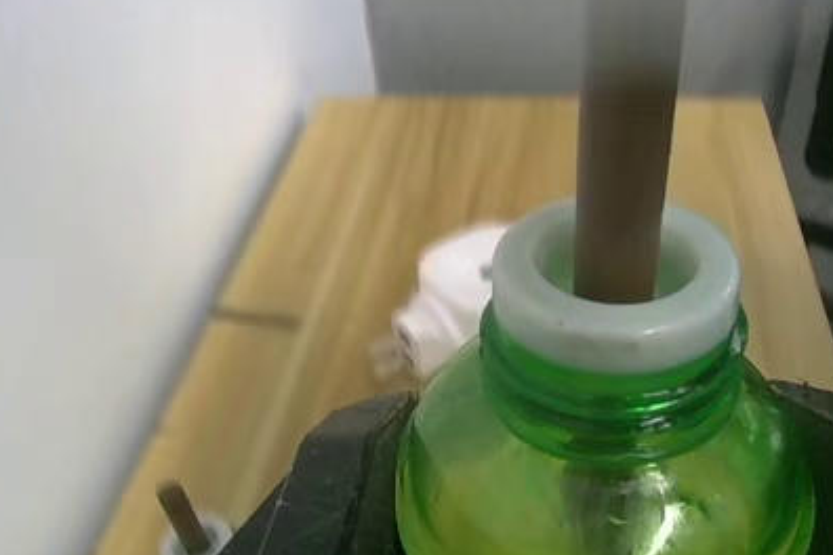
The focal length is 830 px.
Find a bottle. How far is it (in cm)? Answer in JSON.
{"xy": [606, 501], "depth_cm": 7.1}
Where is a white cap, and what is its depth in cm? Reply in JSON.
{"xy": [655, 337], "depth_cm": 6.3}
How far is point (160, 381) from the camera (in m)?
0.37
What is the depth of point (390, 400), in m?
0.09
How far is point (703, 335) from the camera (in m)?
0.06
